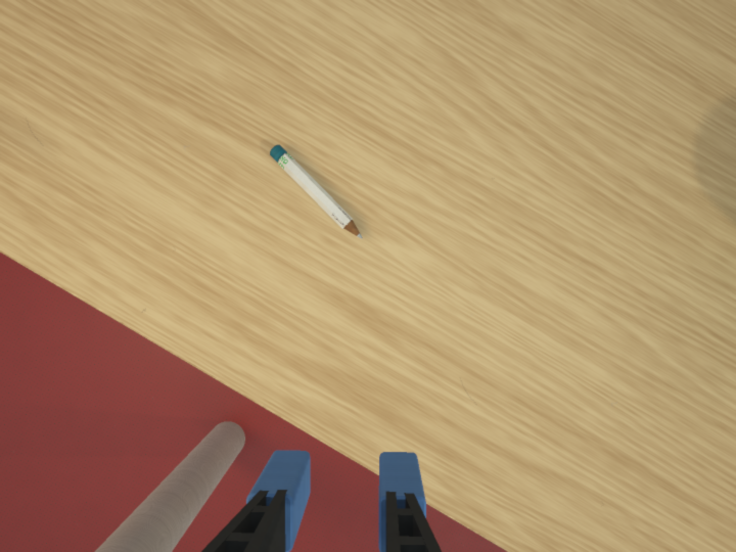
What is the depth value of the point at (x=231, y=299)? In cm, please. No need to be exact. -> 29 cm
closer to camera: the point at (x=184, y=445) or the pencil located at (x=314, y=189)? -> The pencil located at (x=314, y=189)
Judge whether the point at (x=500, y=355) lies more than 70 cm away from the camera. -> No
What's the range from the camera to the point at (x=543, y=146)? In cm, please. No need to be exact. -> 30 cm
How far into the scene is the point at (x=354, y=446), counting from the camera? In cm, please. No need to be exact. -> 29 cm
